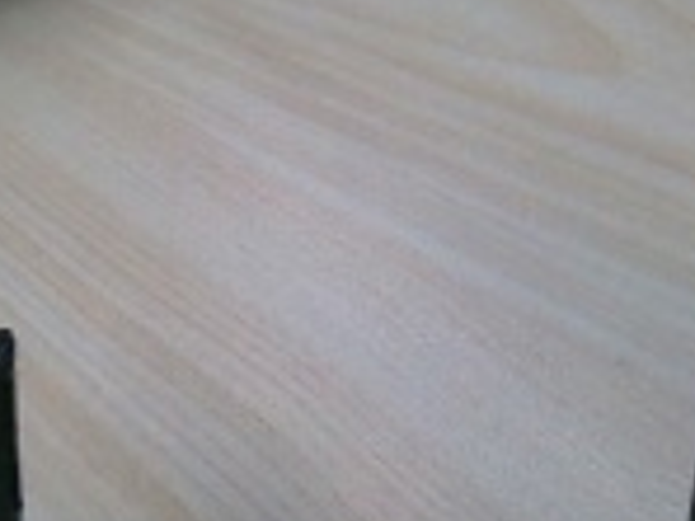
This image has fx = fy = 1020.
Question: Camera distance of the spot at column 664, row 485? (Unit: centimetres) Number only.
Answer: 13.8

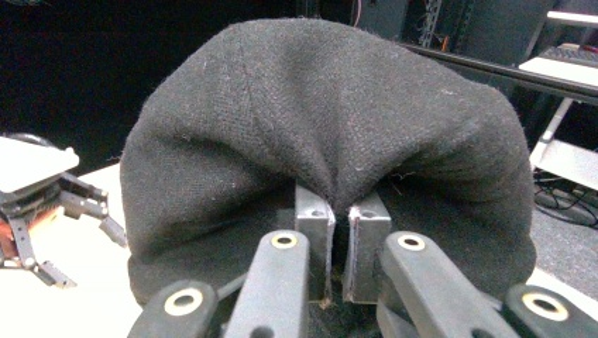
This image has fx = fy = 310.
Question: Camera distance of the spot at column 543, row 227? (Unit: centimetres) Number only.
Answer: 152.4

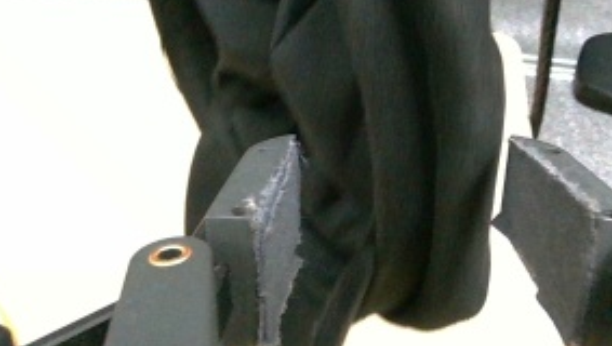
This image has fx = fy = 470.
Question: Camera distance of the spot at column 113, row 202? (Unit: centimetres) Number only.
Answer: 34.3

